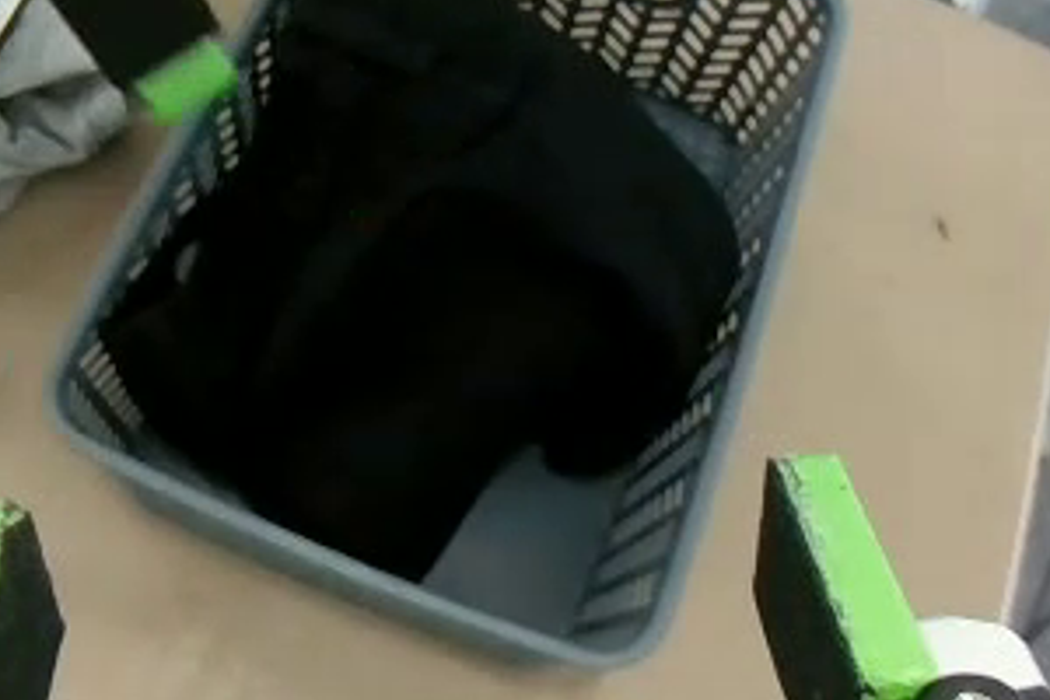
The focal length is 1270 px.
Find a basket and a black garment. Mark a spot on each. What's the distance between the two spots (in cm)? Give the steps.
Basket: at (568, 572), depth ~ 51.6 cm
Black garment: at (456, 260), depth ~ 43.2 cm
Difference across the image ~ 14.4 cm
Depth difference = 51.6 - 43.2 = 8.4 cm
Distance = sqrt(difference across the image**2 + depth difference**2) = sqrt(14.4**2 + 8.4**2) = 16.7 cm
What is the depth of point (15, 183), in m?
0.559
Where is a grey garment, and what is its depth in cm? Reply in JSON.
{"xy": [36, 110], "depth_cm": 55.5}
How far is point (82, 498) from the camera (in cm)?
51.0
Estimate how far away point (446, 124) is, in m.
0.447
